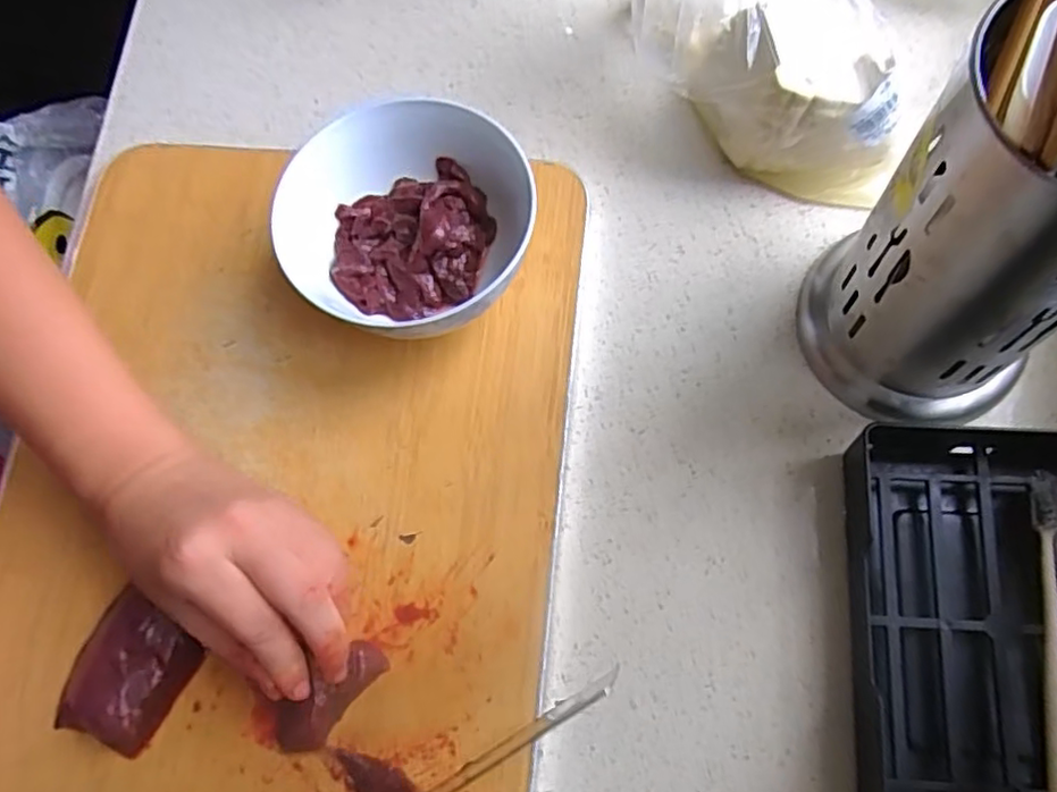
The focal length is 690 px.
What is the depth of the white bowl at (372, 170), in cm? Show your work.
Opposite edges: (270, 216), (535, 216)
Physical span ≈ 13.8 cm
Span in pixels = 535 - 270 = 265 px
Depth = focal length · physical span / span in pixels = 690 · 13.8 / 265 = 35.9 cm
